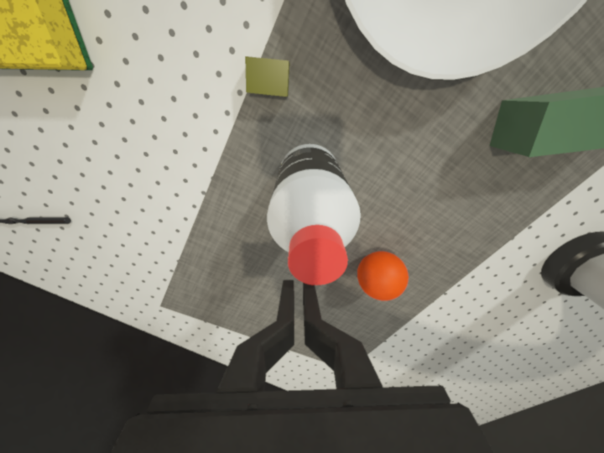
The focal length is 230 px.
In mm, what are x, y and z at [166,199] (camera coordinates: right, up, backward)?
(-150, 30, -255)

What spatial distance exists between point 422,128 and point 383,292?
168 mm

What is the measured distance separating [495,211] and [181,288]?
404 mm

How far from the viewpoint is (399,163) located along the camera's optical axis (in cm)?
23.4

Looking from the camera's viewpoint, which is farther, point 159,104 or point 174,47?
point 159,104

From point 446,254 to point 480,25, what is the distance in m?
0.23

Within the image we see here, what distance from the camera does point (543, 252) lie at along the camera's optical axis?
0.29 meters

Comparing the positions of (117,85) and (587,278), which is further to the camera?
(587,278)

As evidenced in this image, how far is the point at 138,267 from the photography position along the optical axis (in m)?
0.30

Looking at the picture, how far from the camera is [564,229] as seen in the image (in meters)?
0.28

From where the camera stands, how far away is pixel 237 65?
194mm

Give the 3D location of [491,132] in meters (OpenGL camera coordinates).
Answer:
(0.180, 0.089, -0.220)

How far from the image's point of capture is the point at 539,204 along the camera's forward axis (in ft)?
0.84

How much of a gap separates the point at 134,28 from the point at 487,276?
46.5 cm

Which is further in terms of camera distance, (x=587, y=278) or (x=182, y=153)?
(x=587, y=278)

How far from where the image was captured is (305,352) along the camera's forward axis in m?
0.40

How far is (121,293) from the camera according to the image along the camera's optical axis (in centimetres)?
32.7

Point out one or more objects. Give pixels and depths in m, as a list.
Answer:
- ball [382, 275]: 0.245 m
- block [267, 75]: 0.181 m
- bottle [313, 214]: 0.126 m
- sponge [41, 36]: 0.159 m
